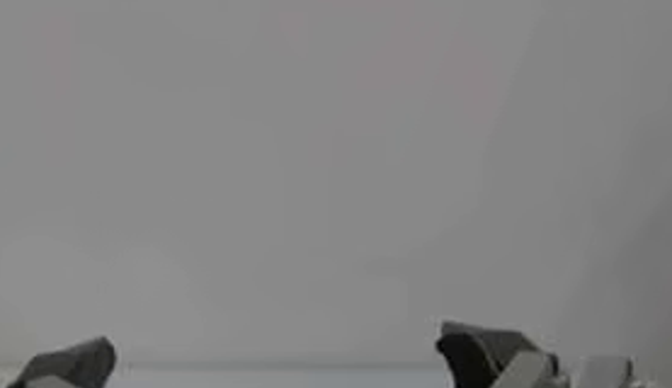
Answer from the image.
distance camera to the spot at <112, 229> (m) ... 0.589
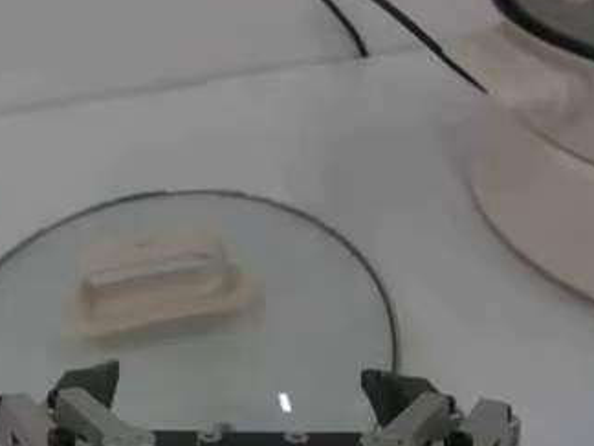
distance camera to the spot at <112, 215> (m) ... 0.441
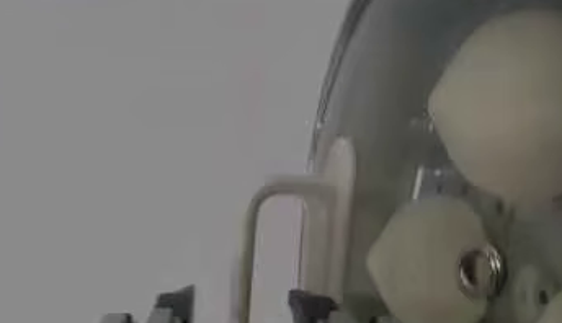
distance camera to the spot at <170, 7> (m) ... 0.526
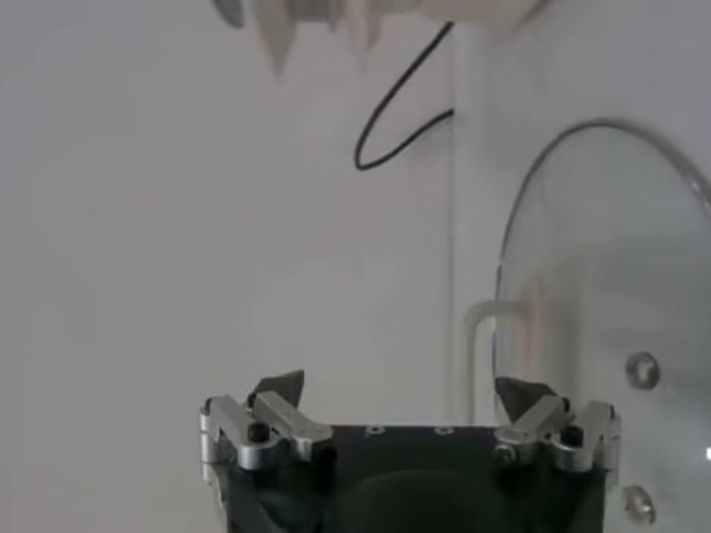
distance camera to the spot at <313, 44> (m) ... 0.602
